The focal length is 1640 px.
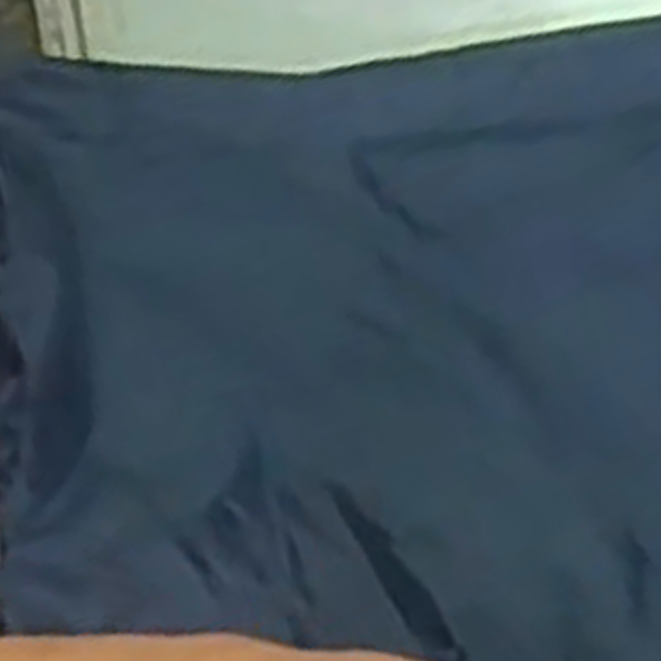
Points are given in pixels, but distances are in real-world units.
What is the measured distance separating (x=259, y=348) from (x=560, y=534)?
0.346 feet

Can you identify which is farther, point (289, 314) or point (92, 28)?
point (92, 28)

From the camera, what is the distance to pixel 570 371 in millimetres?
506

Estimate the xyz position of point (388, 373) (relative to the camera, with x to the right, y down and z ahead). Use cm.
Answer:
(1.8, 1.3, 49.8)

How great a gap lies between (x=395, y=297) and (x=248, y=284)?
4.6 centimetres

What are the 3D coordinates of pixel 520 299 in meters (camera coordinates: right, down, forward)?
(0.060, -0.010, 0.515)

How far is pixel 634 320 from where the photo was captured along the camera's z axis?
0.510 meters

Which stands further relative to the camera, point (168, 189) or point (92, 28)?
point (92, 28)

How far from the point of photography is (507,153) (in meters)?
0.538

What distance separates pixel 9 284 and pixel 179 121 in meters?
0.084

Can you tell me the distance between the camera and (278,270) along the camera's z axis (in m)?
0.507

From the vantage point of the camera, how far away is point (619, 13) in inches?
22.55

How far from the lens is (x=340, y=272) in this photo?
1.682ft

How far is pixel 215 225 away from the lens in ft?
1.669

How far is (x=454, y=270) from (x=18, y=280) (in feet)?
0.444

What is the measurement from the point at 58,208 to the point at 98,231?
0.043 feet

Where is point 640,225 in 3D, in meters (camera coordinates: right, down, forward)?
(0.100, -0.034, 0.523)

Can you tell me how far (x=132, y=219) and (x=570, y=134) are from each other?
0.148 metres

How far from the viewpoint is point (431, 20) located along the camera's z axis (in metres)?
0.574

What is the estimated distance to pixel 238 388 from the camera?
1.587 feet
